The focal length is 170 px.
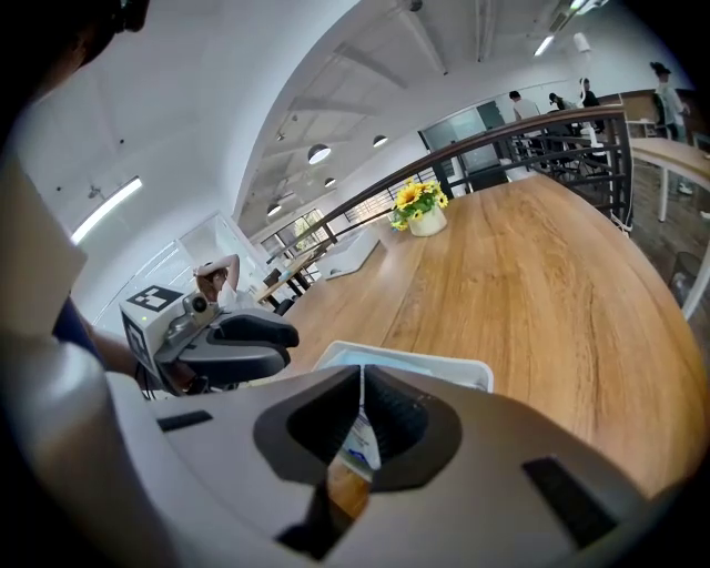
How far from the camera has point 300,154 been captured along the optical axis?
4.344 metres

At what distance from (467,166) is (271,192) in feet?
22.671

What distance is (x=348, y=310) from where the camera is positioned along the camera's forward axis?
425mm

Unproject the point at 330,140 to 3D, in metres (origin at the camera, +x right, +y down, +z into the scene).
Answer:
(-1.052, -4.703, 4.519)

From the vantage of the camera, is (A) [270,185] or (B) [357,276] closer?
(B) [357,276]

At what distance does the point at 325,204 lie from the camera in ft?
22.284

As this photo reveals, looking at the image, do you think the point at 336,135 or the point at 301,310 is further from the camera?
the point at 336,135

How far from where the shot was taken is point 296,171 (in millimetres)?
5007

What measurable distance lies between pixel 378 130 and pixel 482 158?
3762 millimetres

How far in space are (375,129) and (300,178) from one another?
10.301 ft

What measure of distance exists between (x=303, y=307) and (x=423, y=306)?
460 millimetres

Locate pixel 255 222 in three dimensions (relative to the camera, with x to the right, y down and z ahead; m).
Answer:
(-3.496, -1.957, 4.796)

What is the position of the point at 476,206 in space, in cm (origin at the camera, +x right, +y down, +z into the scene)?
(40.6, -26.5, 49.4)

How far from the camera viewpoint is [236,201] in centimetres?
225.1

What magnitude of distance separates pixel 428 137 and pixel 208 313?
7.310 metres

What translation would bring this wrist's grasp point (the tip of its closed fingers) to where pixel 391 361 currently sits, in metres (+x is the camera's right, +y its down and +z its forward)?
(0.041, 0.040, 0.077)

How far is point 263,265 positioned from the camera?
301.3 cm

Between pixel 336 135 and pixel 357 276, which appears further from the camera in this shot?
pixel 336 135

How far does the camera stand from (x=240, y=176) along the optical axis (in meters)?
1.785

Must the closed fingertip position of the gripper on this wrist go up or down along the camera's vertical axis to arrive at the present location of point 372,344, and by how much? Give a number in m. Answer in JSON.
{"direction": "down", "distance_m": 0.060}

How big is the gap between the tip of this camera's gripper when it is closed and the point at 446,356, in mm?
156

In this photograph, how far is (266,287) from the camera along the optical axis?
1.571m

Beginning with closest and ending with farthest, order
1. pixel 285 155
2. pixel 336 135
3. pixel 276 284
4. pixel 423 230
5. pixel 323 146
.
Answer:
pixel 423 230
pixel 276 284
pixel 323 146
pixel 285 155
pixel 336 135

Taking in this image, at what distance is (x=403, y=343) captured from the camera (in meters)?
0.254

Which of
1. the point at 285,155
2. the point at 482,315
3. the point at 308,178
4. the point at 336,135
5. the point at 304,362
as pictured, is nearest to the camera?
the point at 482,315

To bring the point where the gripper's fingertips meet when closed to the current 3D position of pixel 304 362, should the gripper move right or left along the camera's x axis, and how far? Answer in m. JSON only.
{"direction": "left", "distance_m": 0.124}

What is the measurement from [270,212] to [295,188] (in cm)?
137.4
